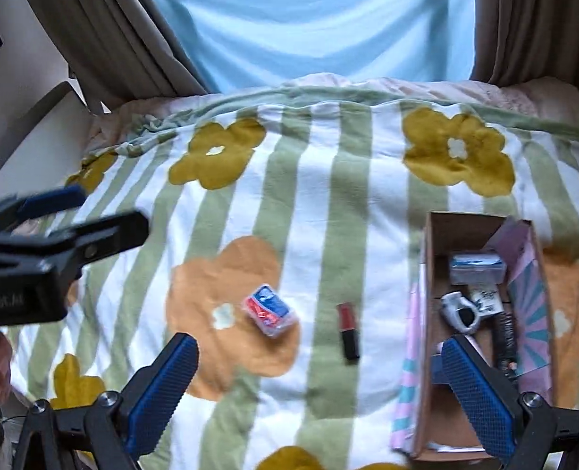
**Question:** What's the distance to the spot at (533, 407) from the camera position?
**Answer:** 4.8 cm

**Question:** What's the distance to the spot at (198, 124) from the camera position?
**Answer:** 76.9 cm

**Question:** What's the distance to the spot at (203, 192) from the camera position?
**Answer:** 58.9 cm

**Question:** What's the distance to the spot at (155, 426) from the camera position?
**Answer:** 7.0 cm

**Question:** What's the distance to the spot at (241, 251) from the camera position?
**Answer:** 50.3 cm

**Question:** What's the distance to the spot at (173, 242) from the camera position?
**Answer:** 54.0 cm

